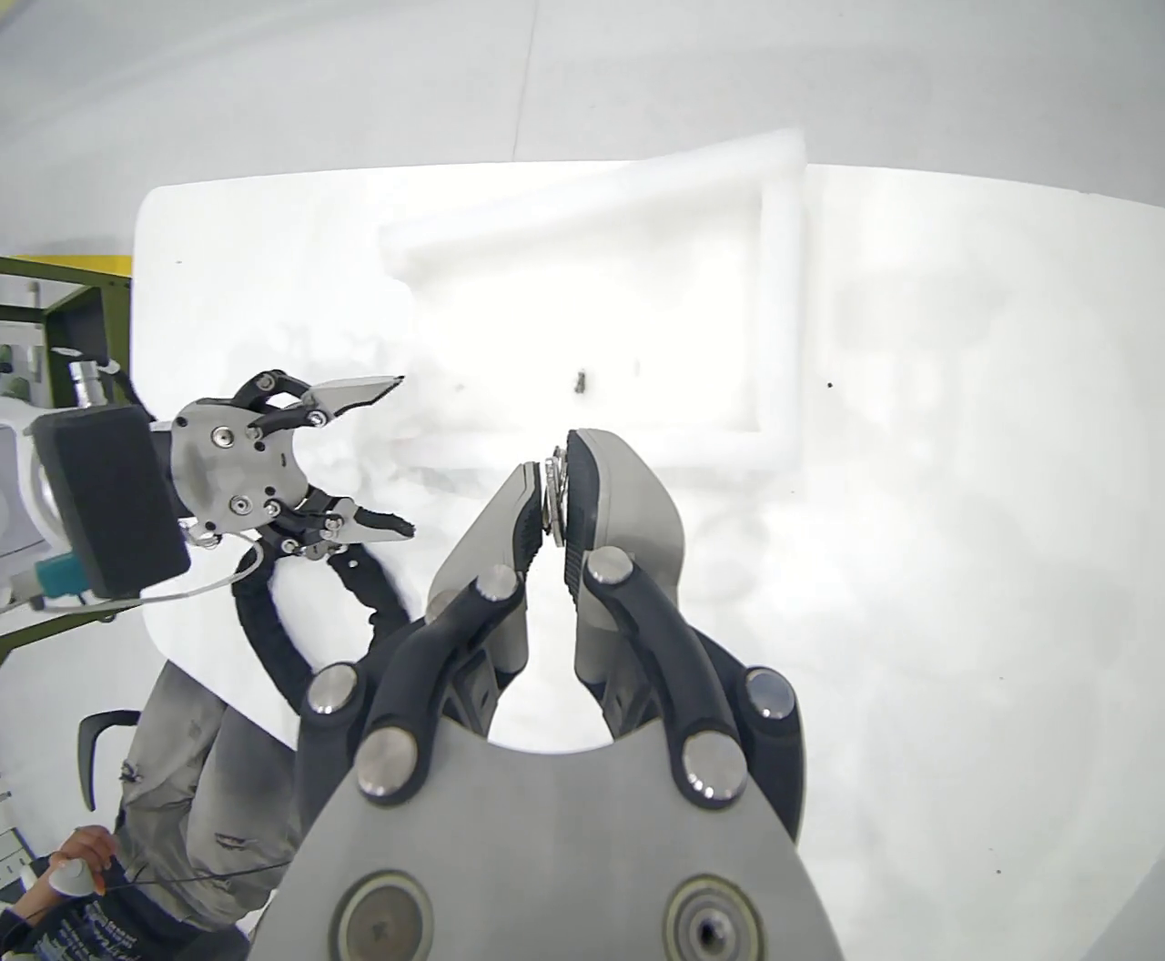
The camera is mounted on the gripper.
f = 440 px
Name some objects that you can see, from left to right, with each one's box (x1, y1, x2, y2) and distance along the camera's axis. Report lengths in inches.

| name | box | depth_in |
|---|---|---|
| green metal frame | [0, 258, 132, 665] | 31.5 |
| white foam frame | [380, 130, 806, 470] | 7.7 |

